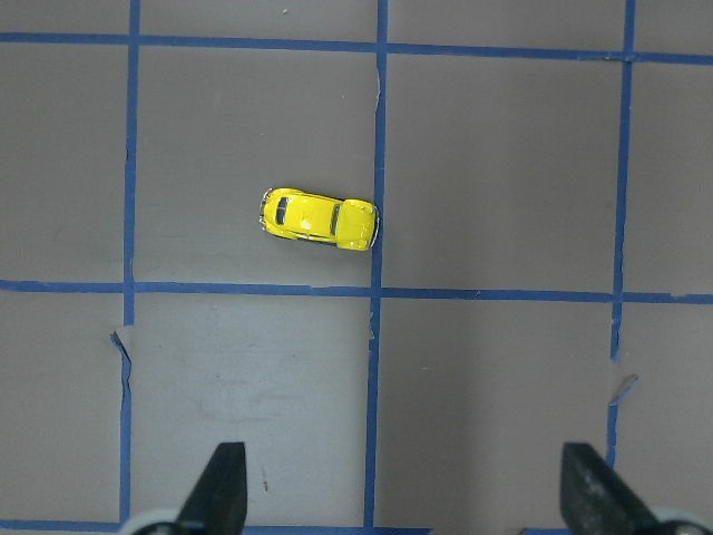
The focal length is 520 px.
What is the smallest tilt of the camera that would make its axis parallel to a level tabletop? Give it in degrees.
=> 88°.
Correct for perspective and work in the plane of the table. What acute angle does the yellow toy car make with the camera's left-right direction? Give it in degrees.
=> 10°.
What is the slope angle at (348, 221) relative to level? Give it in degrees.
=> 7°.
